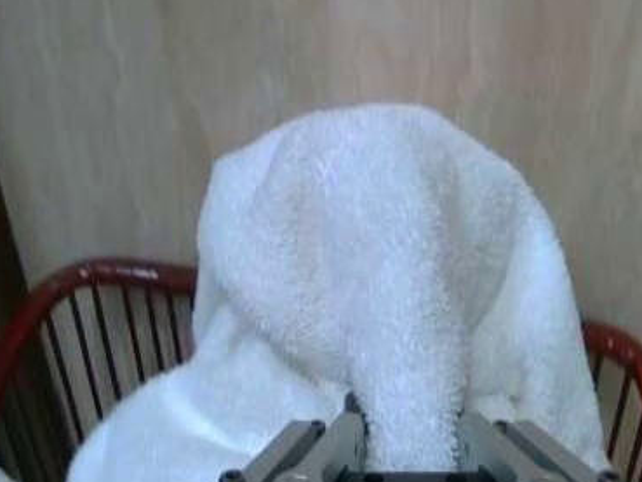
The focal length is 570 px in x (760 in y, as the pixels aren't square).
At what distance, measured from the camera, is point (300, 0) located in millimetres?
318

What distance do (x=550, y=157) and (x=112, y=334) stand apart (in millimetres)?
330

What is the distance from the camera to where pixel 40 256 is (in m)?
0.446

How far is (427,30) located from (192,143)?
16.2 centimetres

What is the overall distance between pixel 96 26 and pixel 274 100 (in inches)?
4.48

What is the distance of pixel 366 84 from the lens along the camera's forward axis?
12.94 inches

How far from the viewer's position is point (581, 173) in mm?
316

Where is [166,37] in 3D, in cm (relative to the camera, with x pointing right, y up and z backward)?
(-9.3, 9.3, -34.6)

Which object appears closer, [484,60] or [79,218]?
[484,60]

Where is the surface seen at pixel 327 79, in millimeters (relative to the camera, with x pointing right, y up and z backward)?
(5, 72, -333)

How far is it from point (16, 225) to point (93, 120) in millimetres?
106

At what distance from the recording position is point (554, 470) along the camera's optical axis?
135 millimetres

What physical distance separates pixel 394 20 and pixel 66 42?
20.6 centimetres

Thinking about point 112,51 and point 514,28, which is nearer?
point 514,28

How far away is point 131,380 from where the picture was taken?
18.05 inches

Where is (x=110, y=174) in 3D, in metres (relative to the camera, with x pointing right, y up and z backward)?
(-0.143, 0.035, -0.398)

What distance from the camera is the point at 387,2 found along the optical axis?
12.05 inches

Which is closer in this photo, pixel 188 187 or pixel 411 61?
pixel 411 61

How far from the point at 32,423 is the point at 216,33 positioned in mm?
289

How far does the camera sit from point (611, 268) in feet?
1.092

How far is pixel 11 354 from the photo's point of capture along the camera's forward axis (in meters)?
0.361
